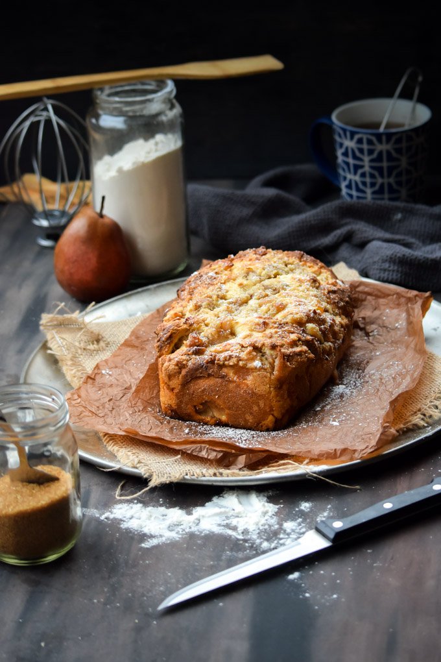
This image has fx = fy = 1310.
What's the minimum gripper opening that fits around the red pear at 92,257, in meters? roughly 0.068 m
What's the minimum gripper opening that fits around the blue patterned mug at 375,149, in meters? roughly 0.118 m
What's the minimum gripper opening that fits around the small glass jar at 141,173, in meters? roughly 0.083 m
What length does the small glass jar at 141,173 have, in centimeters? roughly 18.0 cm
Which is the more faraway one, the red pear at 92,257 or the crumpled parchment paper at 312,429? the red pear
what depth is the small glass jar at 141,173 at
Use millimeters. roughly 1185 mm
